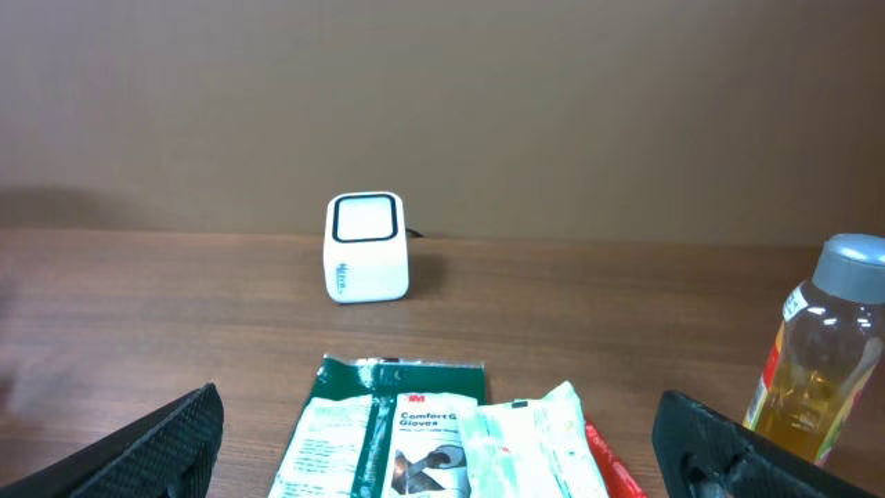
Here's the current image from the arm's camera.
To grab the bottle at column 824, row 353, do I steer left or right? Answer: Right
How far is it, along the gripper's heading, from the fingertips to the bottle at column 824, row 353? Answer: Approximately 0.117 metres
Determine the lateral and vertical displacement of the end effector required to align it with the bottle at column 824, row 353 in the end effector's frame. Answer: 0.200 metres right / 0.074 metres down
